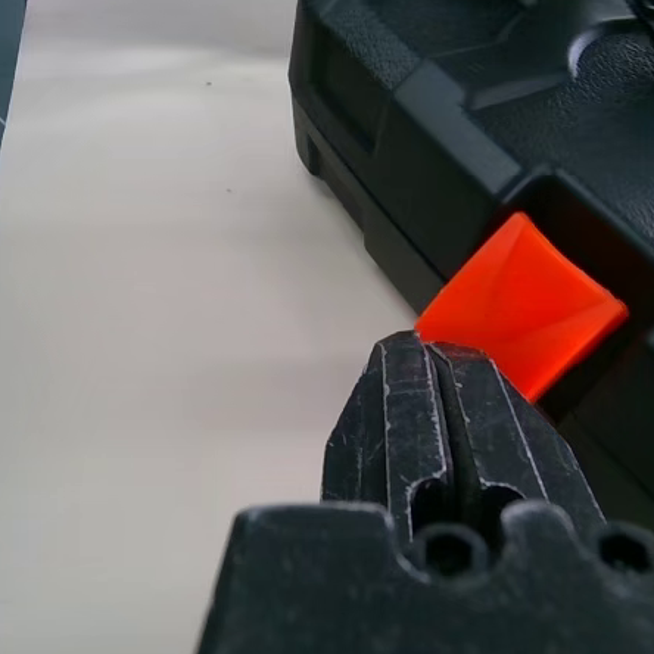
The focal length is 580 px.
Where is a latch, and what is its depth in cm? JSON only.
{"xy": [523, 302], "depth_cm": 10.8}
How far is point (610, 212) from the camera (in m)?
0.109
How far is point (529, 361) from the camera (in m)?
0.107
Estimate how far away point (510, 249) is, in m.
0.111
